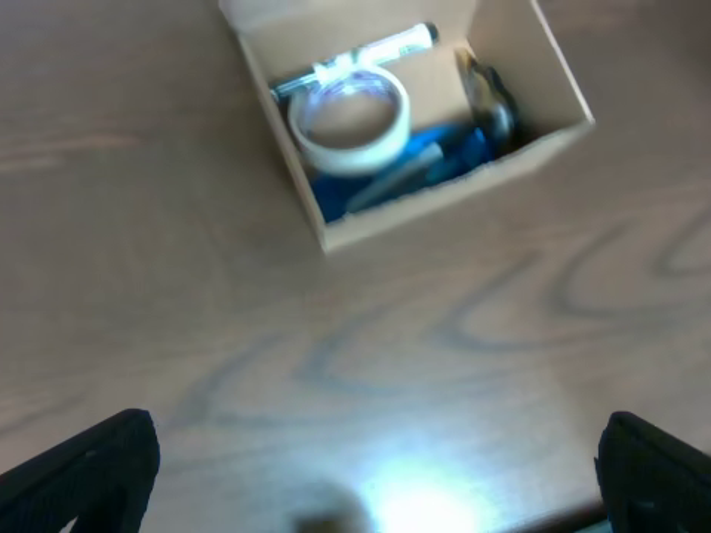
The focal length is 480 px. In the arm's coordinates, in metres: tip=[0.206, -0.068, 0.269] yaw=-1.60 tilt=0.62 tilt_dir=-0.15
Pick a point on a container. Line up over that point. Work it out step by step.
Container: pixel (451, 185)
Spot straight below the gripper: (342, 370)
Offset right in the picture ≈ 0.069 m
Offset up in the picture ≈ 0.125 m
Picture right, in the arm's axes = (cos(yaw), sin(yaw)) = (cos(-1.60), sin(-1.60)) = (-0.029, -1.000)
Picture up, in the arm's axes = (-sin(yaw), cos(yaw)) = (1.000, -0.029)
Move = offset right × picture right + offset up × picture up = 0.069 × (-0.029, -1.000) + 0.125 × (1.000, -0.029) = (0.123, -0.073) m
New position = tip + move = (0.206, -0.068) + (0.123, -0.073) = (0.329, -0.141) m
Length of the move = √(0.123² + (-0.073)²) = 0.143 m
Lined up to begin with (within 0.02 m)? 0.143 ≥ 0.02, so no
